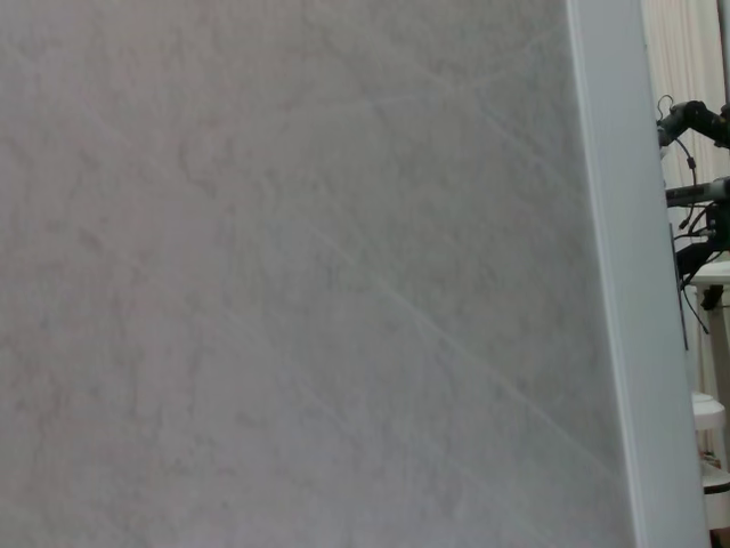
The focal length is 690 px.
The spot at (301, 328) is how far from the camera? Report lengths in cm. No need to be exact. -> Its depth is about 53 cm.
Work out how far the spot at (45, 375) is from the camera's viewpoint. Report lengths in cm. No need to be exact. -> It's roughly 51 cm from the lens.
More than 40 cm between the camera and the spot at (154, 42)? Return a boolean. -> true
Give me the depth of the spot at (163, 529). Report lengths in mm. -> Its depth is about 521 mm.
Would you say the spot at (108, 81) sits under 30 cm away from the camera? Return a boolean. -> false
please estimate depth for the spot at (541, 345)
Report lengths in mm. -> Looks like 557 mm.
